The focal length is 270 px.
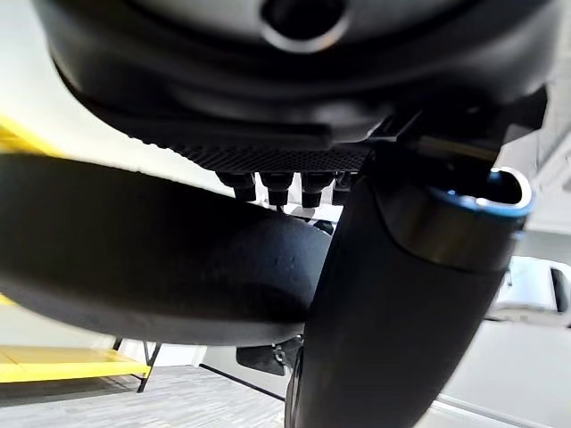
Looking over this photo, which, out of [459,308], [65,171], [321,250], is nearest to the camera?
[459,308]

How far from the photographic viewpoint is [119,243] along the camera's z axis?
0.264 ft

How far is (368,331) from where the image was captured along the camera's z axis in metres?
0.069

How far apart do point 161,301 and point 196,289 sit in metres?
0.010

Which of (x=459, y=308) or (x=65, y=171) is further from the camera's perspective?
(x=65, y=171)

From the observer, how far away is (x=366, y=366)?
0.239 feet

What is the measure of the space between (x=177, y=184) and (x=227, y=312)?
0.154 feet

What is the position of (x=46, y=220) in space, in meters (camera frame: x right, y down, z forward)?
(-0.072, -0.001, 0.078)

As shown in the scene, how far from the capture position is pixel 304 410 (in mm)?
96

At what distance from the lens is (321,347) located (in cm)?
7.9

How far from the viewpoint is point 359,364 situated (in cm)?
7.3

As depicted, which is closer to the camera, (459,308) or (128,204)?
(459,308)

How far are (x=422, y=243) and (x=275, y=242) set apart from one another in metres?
0.063

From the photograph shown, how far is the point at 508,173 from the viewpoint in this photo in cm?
5.8

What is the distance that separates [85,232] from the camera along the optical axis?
79 millimetres

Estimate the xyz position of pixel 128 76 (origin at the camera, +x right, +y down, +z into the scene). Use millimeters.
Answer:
(-32, -28, 51)

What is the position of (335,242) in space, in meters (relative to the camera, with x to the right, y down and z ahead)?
(0.011, 0.005, 0.076)

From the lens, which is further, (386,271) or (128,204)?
(128,204)

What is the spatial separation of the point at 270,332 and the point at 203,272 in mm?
36

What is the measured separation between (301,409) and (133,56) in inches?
4.50

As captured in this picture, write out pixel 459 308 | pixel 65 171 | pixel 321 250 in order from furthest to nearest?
pixel 321 250 > pixel 65 171 > pixel 459 308

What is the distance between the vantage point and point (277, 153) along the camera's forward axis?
0.238 feet

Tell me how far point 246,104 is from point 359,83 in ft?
0.072
